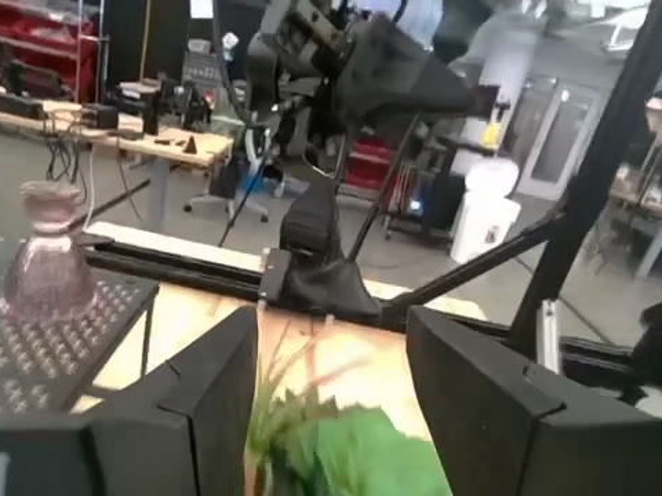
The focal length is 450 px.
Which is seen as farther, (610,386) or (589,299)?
(589,299)

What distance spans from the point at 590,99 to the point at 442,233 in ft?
6.20

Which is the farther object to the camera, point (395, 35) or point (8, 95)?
point (8, 95)

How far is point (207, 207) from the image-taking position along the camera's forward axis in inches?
143.00

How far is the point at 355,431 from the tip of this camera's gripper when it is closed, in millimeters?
164

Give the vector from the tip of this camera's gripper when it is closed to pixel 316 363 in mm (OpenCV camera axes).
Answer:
(-21, 130, 470)

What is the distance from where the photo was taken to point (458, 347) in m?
0.08

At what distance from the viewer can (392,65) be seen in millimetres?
288

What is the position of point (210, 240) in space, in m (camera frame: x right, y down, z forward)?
(-0.841, -0.052, 3.039)

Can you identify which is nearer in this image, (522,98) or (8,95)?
(8,95)

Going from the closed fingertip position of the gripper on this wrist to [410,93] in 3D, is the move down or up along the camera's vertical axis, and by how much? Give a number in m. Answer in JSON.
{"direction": "up", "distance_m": 0.116}

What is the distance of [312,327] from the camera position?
2.178 ft

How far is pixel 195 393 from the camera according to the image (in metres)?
0.06

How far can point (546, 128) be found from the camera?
4303 millimetres

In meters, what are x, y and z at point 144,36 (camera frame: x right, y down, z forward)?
(-1.822, -2.061, 4.199)

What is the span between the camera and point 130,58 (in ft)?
13.97

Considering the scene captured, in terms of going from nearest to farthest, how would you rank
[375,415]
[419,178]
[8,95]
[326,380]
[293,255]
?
[375,415] → [326,380] → [293,255] → [8,95] → [419,178]

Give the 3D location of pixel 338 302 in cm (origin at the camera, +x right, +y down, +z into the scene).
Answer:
(1.0, 8.5, 69.8)

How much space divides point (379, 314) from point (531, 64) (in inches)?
172.14

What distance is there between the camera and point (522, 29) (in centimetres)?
423.9

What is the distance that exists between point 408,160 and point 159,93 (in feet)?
6.66

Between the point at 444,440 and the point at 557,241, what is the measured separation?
0.65 meters

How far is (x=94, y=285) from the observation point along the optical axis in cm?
36.3

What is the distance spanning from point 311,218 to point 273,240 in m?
2.73

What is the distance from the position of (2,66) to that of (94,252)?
1.93 metres

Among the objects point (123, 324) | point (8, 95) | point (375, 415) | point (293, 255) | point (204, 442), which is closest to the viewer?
point (204, 442)

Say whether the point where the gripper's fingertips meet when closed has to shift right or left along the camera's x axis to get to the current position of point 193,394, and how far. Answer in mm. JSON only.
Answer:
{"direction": "left", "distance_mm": 21}
